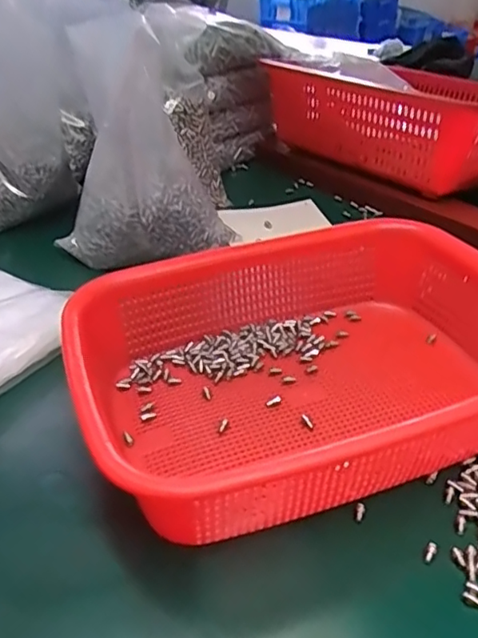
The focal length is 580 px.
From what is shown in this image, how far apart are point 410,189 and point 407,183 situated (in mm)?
16

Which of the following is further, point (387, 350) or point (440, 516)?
point (387, 350)

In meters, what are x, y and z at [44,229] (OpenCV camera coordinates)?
(-0.212, -0.097, 0.629)

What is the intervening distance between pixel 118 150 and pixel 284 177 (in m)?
0.317

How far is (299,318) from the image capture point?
0.459m

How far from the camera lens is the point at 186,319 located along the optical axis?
0.431 m

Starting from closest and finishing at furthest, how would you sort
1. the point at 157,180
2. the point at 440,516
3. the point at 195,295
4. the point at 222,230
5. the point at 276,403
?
the point at 440,516, the point at 276,403, the point at 195,295, the point at 157,180, the point at 222,230

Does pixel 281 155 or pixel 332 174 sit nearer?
pixel 332 174

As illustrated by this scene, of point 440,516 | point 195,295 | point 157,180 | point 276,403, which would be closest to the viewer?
point 440,516

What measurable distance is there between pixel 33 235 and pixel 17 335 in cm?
22.6

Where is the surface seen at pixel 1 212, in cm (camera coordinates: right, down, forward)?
(-24.3, -10.9, 59.2)

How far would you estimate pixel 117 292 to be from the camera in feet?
1.284

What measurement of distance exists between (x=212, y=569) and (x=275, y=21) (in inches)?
87.33

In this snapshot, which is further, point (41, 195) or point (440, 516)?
point (41, 195)

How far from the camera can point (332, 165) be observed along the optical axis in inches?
26.00

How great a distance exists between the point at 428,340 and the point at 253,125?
15.74 inches

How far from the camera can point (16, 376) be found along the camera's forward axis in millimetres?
420

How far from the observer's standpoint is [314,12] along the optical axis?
2175 mm

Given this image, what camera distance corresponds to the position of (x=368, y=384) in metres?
0.401

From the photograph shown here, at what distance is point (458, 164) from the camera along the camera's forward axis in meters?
0.547

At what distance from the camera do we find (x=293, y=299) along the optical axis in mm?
457

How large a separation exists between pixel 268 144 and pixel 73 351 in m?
0.486

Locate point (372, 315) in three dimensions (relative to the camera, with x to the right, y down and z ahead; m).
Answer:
(0.106, -0.002, 0.461)
